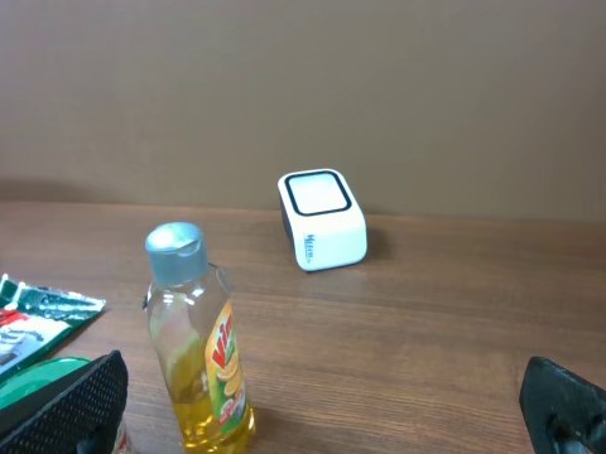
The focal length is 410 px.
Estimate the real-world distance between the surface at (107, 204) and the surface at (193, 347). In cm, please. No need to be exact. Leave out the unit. 60
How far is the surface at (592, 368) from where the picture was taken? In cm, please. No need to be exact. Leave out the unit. 32
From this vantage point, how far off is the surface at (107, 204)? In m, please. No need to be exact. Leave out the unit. 0.75
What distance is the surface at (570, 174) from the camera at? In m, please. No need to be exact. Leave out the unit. 0.53
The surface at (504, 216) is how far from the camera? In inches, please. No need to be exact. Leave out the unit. 23
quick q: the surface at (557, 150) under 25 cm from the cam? No.
